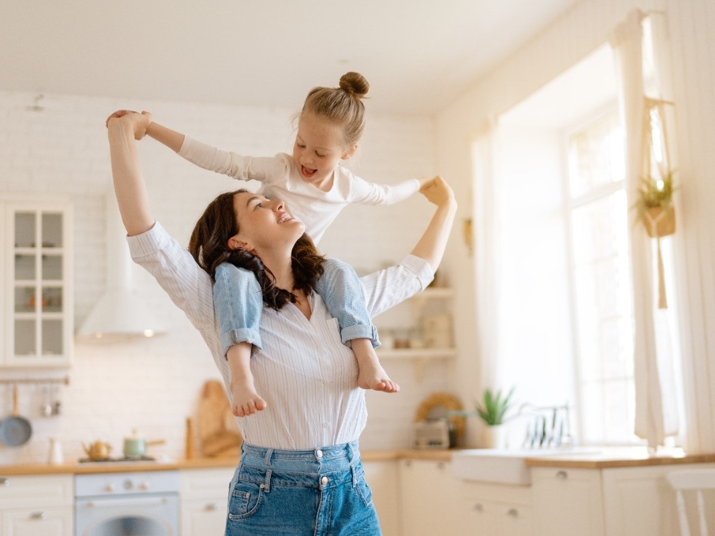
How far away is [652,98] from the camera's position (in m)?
4.30

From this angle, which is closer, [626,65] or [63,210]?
[626,65]

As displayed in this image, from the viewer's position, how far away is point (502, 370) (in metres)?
5.75

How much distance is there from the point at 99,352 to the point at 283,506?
4.59 metres

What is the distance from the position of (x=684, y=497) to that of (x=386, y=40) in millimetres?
3067

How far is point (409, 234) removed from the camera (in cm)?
677

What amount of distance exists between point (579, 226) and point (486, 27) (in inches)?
57.4

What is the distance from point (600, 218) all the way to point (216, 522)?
2973mm

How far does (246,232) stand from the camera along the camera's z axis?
6.08 feet

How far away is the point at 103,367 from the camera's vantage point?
19.6ft

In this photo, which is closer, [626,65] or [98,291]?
[626,65]

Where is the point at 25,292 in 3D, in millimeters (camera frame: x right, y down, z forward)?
(-2080, 153, 5660)

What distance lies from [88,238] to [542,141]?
3107 millimetres

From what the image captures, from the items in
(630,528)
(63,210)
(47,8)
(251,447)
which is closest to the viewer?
(251,447)

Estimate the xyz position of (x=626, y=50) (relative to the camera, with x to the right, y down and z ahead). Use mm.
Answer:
(1286, -1038, 4374)

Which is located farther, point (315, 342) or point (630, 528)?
point (630, 528)

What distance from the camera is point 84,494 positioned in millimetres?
5154

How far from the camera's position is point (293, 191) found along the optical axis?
7.73 feet

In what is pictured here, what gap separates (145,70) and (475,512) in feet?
11.1

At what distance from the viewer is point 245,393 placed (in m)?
1.60

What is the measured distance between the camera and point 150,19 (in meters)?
5.06

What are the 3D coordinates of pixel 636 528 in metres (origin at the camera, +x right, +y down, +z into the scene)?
(1.15, 1.07, 3.77)

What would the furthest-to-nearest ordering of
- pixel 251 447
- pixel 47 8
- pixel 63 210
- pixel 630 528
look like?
1. pixel 63 210
2. pixel 47 8
3. pixel 630 528
4. pixel 251 447
